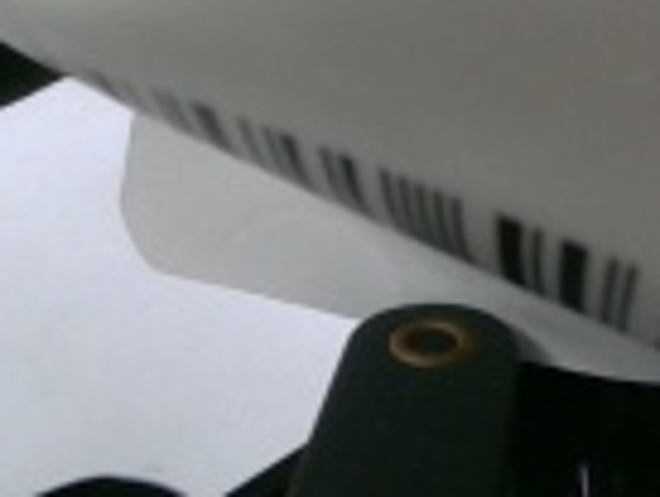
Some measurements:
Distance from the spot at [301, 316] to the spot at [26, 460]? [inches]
~2.7in
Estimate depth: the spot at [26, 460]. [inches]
~9.8in
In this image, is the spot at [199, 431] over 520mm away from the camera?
no
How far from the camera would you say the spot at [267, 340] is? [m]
~0.256m
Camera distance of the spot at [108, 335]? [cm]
~27.4cm
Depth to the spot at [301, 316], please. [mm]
~259mm
